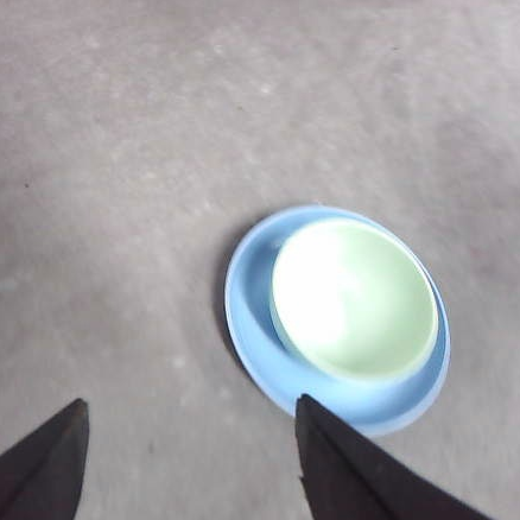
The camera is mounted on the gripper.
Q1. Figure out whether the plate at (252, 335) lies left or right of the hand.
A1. Right for the plate at (252, 335).

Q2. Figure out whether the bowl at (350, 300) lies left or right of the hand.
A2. Right for the bowl at (350, 300).

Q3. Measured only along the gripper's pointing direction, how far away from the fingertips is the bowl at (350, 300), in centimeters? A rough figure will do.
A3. I'd say 34 centimeters.

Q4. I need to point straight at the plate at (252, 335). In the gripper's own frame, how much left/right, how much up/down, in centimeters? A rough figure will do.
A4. It's 5 centimeters to the right and 13 centimeters down.

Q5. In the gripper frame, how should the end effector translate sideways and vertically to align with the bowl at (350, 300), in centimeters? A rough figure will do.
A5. The alignment correction needed for the bowl at (350, 300) in the tool frame is 14 centimeters to the right and 11 centimeters down.

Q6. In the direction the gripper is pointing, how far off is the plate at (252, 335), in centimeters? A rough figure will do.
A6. The plate at (252, 335) is 30 centimeters ahead.

